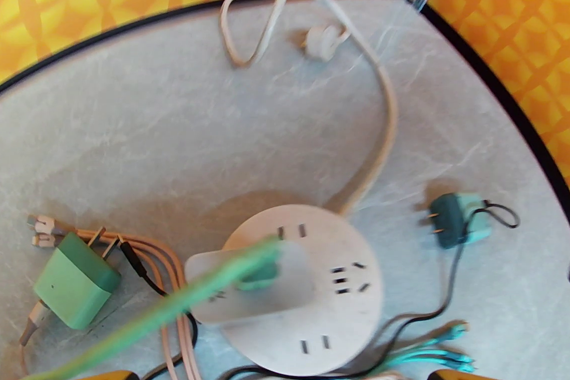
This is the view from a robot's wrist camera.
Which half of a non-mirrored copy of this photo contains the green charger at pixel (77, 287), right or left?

Left

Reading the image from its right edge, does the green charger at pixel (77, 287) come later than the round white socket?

Yes

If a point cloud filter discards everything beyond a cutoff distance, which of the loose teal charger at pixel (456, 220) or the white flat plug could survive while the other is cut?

The white flat plug

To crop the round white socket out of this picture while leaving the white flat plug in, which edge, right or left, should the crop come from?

Right

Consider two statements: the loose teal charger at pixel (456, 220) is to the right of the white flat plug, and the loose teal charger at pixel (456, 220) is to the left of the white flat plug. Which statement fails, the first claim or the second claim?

The second claim

